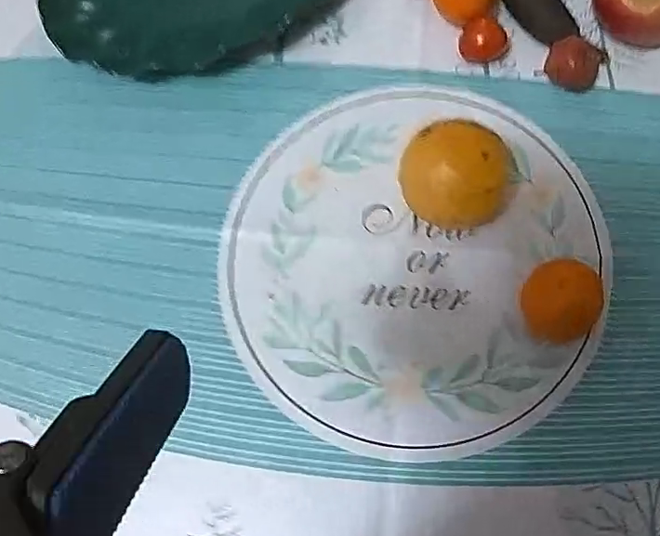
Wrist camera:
Q: The surface at (x=329, y=387) or the surface at (x=386, y=49), farther from camera? Use a full sentence.
A: Given the surface at (x=329, y=387) and the surface at (x=386, y=49), the farther one from the lens is the surface at (x=386, y=49).
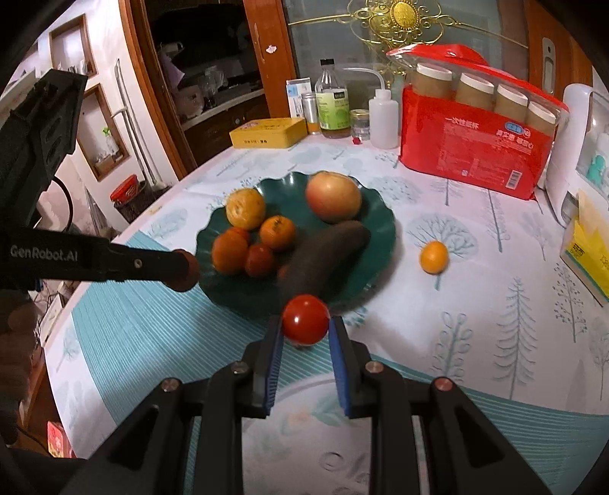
Q: The surface at (x=469, y=238) or the surface at (x=179, y=135), farther from camera? Use a full sentence.
A: Given the surface at (x=469, y=238) and the surface at (x=179, y=135), the farther one from the lens is the surface at (x=179, y=135).
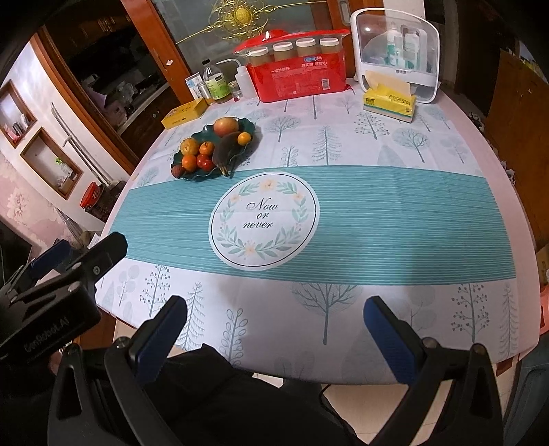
Q: The surface at (x=128, y=229) or the surface at (x=169, y=97), farther from camera? Use a full sentence.
A: Given the surface at (x=128, y=229) and the surface at (x=169, y=97), the farther one from the lens is the surface at (x=169, y=97).
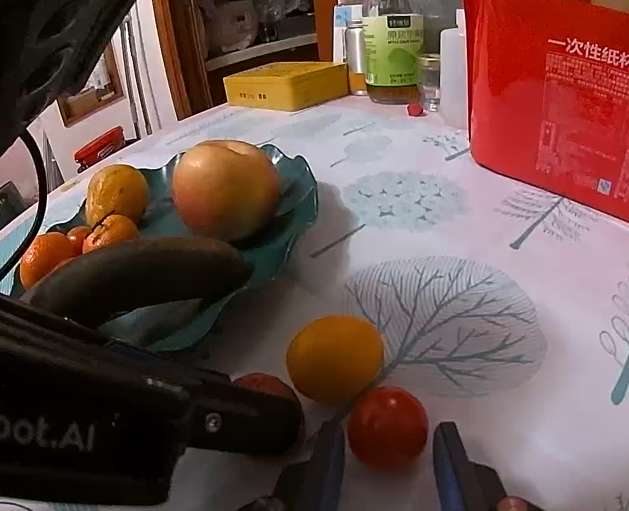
Q: The surface at (x=302, y=411) or the surface at (x=150, y=299), farther from camera? Use a full sentence.
A: Given the surface at (x=302, y=411) and the surface at (x=150, y=299), the farther one from the lens is the surface at (x=150, y=299).
